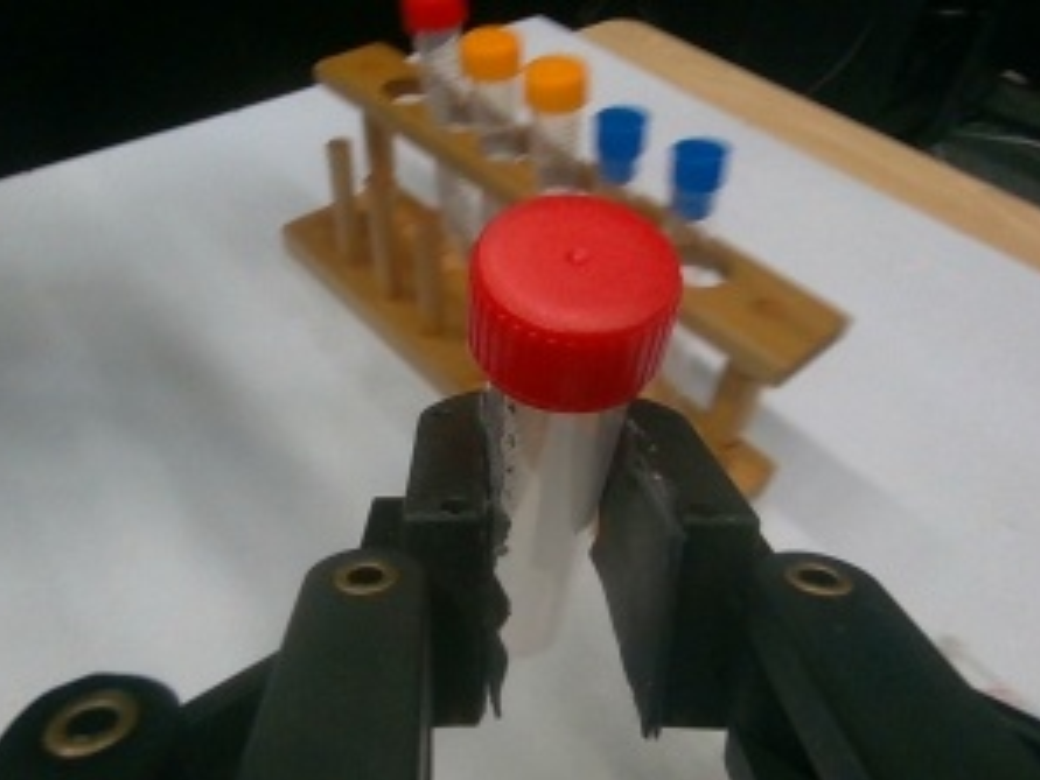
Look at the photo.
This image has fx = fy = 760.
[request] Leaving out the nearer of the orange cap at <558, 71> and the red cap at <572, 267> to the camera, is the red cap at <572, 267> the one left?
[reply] no
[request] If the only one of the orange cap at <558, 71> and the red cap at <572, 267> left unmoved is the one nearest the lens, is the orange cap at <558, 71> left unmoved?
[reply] no
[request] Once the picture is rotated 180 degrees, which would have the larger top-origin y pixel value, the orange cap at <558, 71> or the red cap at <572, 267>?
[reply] the orange cap
